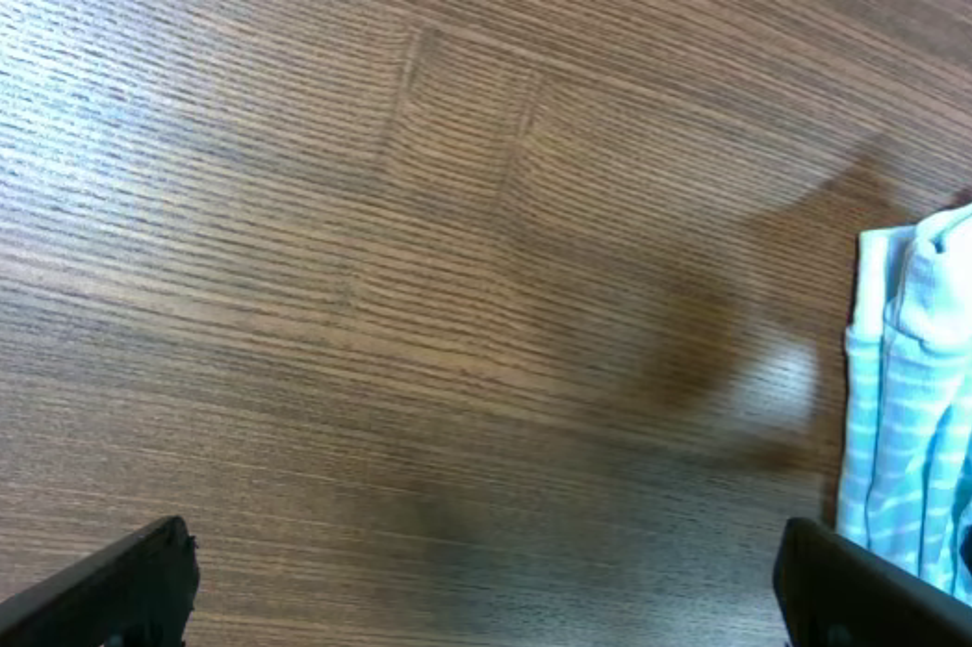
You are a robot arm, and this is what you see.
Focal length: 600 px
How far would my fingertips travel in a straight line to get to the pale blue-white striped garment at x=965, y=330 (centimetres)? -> It's 19.5cm.
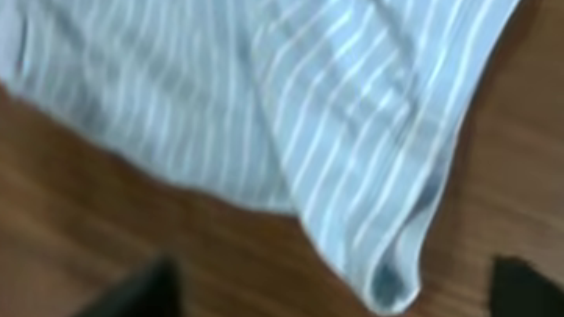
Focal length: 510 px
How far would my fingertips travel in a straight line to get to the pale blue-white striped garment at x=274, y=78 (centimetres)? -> It's 16.7cm.
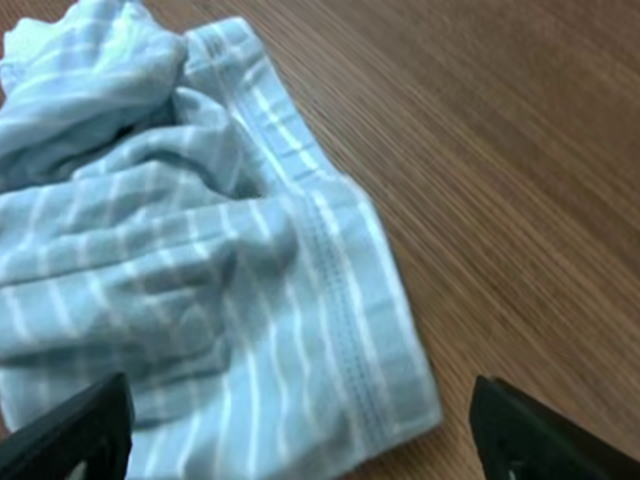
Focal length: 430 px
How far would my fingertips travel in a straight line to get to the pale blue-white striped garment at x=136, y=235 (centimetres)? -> It's 6.7cm.
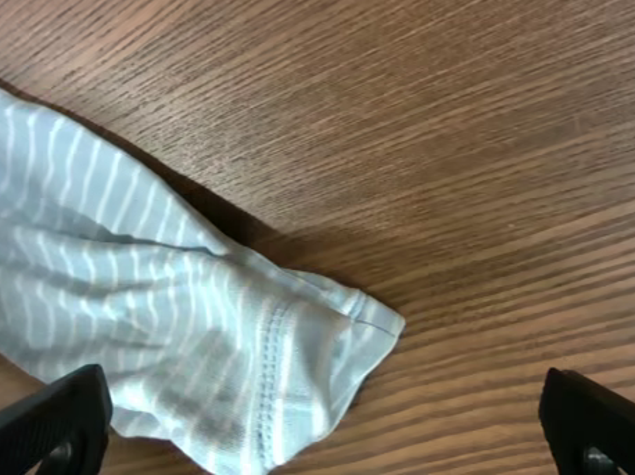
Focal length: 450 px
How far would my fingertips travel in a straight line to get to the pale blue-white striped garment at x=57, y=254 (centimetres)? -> It's 16.5cm.
